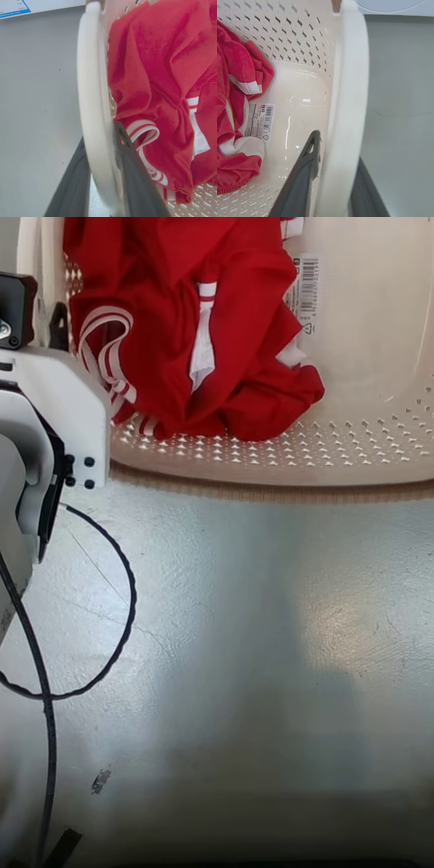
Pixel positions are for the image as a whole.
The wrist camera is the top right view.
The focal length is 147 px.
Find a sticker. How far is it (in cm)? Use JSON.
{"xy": [260, 121], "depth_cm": 20.6}
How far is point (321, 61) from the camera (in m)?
0.174
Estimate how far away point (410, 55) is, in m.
0.199
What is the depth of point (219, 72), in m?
0.156
